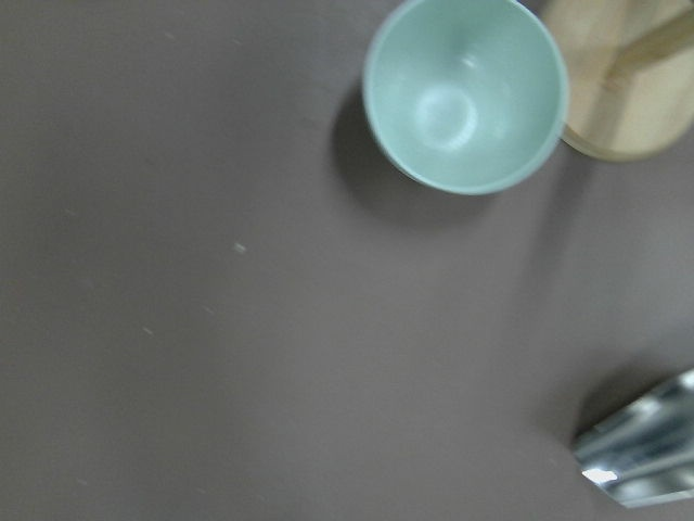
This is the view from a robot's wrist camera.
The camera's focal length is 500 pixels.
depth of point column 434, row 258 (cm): 37.8
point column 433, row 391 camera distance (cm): 37.9
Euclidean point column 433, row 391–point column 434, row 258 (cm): 10.0
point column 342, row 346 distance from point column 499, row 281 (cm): 13.0
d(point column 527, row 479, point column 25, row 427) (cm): 36.7
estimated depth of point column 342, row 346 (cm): 36.8
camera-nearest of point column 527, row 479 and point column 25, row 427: point column 25, row 427
